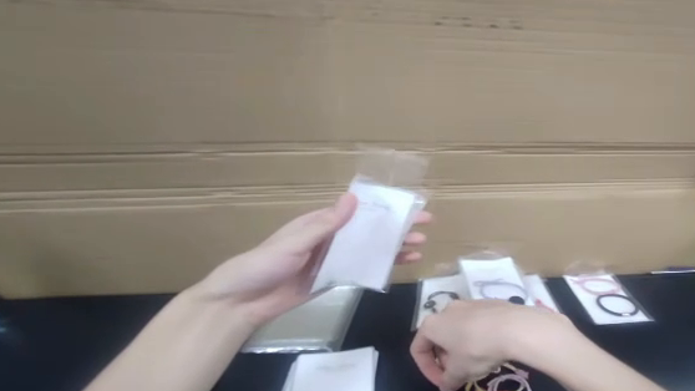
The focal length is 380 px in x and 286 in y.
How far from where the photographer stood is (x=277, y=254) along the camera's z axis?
27.4 centimetres

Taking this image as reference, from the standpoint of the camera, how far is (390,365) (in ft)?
1.209

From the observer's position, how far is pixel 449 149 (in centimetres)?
41.6

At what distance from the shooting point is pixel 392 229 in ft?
0.990

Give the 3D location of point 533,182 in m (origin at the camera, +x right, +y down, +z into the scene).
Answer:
(0.213, -0.023, 0.418)

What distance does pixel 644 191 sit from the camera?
0.396m

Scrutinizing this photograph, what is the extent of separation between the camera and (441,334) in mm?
278

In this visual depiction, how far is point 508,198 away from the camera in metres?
0.432

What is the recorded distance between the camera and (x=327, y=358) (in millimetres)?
393

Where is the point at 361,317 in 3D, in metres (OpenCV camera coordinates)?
(0.014, 0.178, 0.439)

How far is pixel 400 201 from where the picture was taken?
0.974ft

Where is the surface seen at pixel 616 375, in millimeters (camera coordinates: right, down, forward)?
(152, 142, 181)

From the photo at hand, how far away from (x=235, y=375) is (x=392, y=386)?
0.146 metres

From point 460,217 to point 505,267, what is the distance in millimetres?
105
